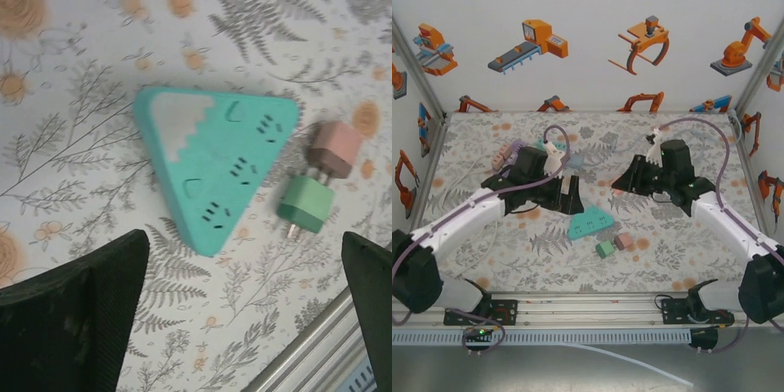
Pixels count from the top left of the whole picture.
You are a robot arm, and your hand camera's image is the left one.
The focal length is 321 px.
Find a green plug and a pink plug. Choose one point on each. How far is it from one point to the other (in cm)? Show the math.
Green plug: pixel (305, 205), depth ~ 29.9 cm
Pink plug: pixel (335, 147), depth ~ 30.5 cm
Difference across the image ~ 6.3 cm
Depth difference = 30.5 - 29.9 = 0.6 cm
Total distance = sqrt(difference across the image**2 + depth difference**2) = sqrt(6.3**2 + 0.6**2) = 6.3 cm
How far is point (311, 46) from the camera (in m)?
0.311
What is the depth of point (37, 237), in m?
0.235
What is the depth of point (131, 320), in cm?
12.9
